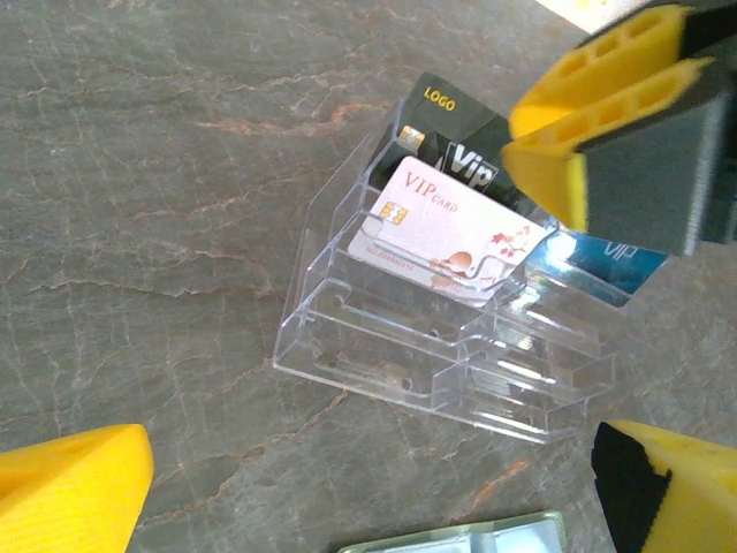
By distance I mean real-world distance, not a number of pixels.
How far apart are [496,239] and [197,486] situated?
17.8cm

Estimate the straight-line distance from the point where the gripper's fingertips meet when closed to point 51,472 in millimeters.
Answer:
56

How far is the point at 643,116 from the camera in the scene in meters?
0.128

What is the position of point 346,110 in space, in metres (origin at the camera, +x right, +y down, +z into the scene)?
(-0.012, -0.118, 0.317)

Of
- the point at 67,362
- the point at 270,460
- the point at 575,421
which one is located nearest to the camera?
the point at 67,362

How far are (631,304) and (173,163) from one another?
1.318ft

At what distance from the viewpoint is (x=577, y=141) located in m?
0.142

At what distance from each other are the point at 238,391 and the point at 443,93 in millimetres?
164

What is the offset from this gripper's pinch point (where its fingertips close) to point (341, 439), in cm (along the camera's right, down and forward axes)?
(-1.2, 4.9, 13.9)

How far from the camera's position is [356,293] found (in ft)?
0.866

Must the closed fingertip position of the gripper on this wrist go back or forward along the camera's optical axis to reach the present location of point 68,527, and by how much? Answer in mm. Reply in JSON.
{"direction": "back", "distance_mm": 21}

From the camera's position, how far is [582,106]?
0.171 metres

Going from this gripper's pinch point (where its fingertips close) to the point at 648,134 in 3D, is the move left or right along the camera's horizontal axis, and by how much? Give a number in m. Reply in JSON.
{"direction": "right", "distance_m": 0.078}

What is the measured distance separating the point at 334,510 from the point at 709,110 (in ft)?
0.700

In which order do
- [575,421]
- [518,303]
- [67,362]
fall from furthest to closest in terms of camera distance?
[575,421] → [518,303] → [67,362]

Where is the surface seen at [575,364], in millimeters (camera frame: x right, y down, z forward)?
(164, 67, 347)

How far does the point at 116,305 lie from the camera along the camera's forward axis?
0.661 ft

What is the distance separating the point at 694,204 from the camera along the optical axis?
5.35 inches

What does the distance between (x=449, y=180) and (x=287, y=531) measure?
17.5 centimetres

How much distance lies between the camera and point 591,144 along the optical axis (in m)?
0.136

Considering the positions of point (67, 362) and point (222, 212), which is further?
point (222, 212)

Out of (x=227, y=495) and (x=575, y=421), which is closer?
(x=227, y=495)

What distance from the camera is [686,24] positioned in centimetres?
14.4

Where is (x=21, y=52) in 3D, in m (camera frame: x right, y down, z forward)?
(-0.166, -0.110, 0.219)

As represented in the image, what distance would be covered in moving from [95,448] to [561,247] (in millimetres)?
230

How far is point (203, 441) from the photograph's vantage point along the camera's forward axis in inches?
7.88

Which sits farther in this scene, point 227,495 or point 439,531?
point 439,531
